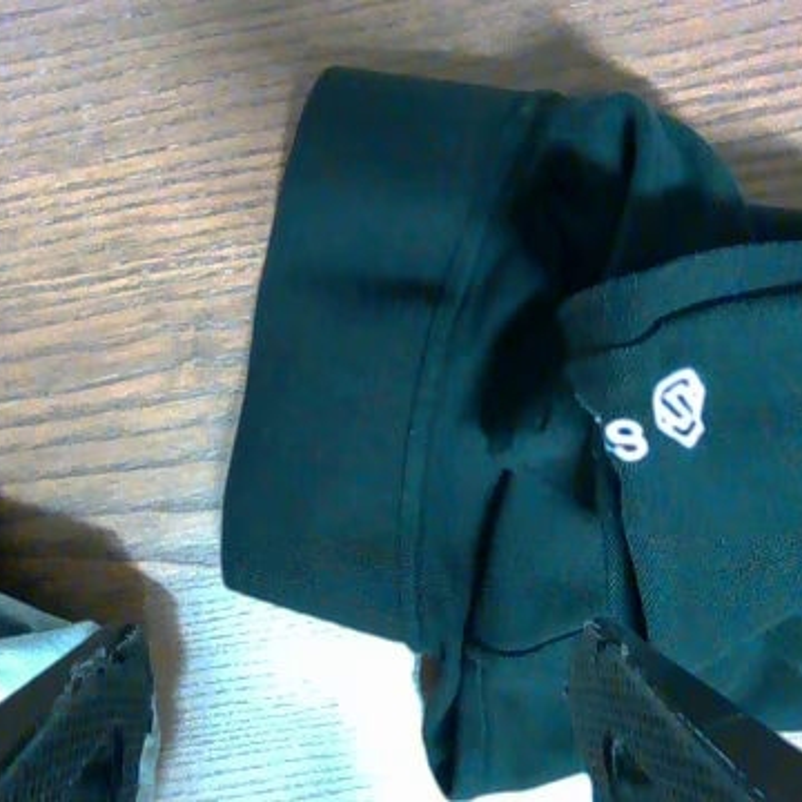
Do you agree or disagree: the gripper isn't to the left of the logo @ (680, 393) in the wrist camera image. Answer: Disagree.
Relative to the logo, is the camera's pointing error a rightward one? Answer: No.
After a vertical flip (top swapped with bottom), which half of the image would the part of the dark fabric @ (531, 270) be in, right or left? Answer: Right.
